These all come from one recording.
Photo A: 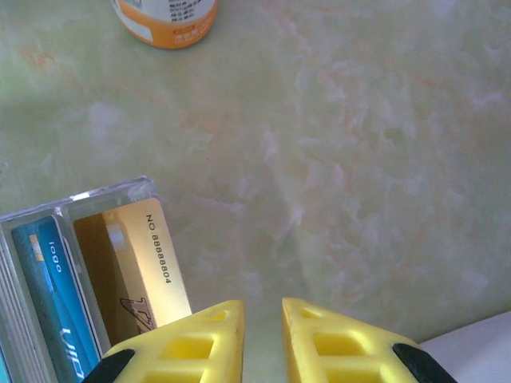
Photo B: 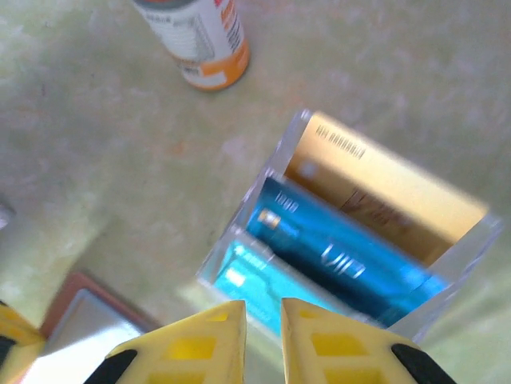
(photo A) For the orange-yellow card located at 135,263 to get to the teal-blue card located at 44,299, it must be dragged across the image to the left.
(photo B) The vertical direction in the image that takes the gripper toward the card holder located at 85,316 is down.
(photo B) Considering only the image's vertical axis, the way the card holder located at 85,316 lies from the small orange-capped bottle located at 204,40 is down.
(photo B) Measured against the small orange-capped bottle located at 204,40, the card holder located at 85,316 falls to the left in the image.
